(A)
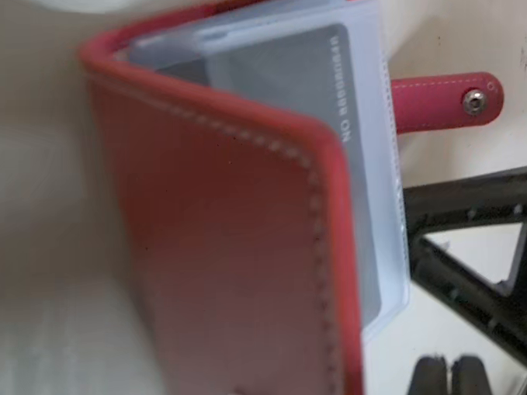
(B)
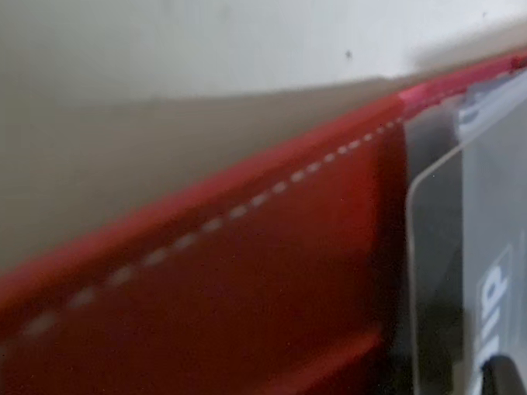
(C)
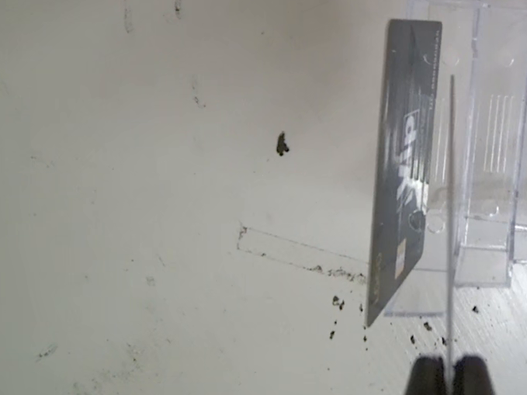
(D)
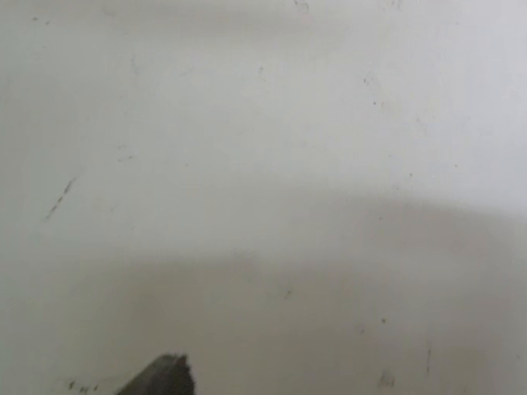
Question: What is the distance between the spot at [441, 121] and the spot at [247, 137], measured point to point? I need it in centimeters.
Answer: 5.7 cm

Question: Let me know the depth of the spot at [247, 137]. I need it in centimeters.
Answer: 16.1 cm

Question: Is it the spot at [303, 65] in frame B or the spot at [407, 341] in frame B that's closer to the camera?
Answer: the spot at [303, 65] in frame B

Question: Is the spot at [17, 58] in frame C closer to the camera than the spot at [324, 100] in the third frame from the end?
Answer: no

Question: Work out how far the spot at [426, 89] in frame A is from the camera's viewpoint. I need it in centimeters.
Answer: 18.3 cm

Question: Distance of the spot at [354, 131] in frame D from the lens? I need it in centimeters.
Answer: 15.7 cm

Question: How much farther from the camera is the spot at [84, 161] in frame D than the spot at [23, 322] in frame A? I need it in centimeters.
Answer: 4.7 cm

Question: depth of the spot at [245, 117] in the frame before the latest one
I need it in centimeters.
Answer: 27.7 cm

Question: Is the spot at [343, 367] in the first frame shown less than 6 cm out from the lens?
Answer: no

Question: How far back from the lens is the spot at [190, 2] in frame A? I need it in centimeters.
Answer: 12.3 cm

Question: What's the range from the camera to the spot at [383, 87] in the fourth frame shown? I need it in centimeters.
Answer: 16.0 cm

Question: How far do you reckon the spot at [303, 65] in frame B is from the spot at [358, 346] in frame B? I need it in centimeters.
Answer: 4.7 cm

